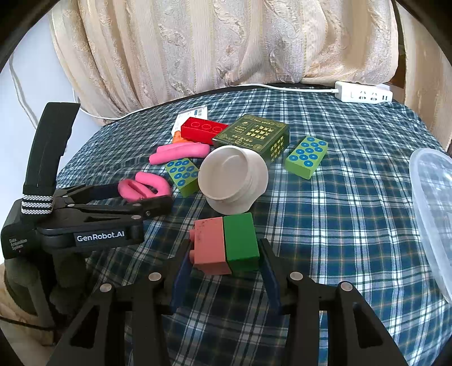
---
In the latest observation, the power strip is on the right.
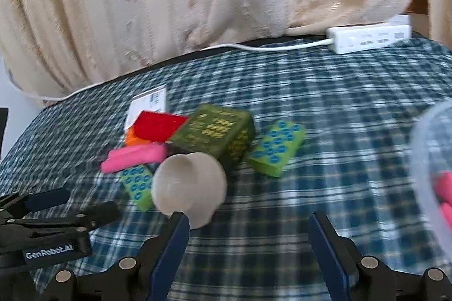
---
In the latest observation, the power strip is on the right.
